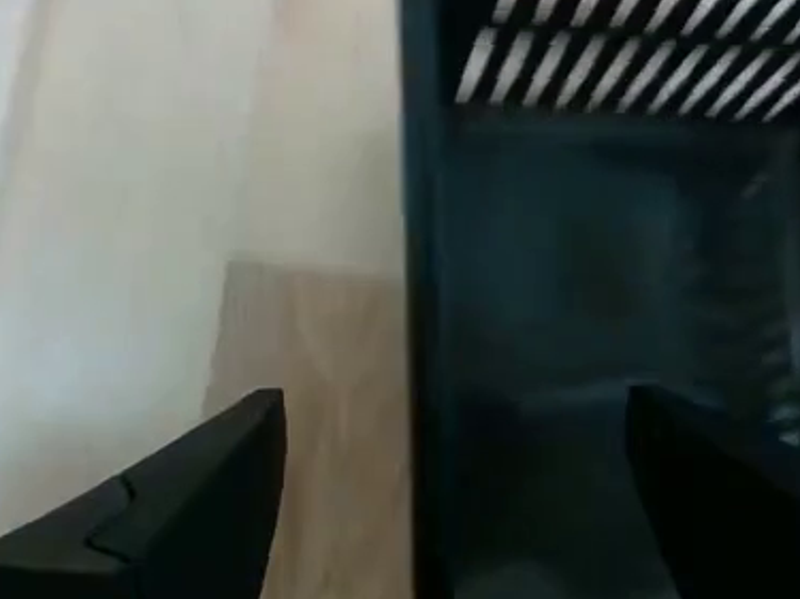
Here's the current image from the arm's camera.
How do I reposition the tool tip sideways and up or down so it's aimed at the black basket near (739, 195)? 6.6 centimeters to the right / 2.5 centimeters up
What advance is still needed to bring the fingertips level with the black basket near (739, 195)? 5.5 centimeters
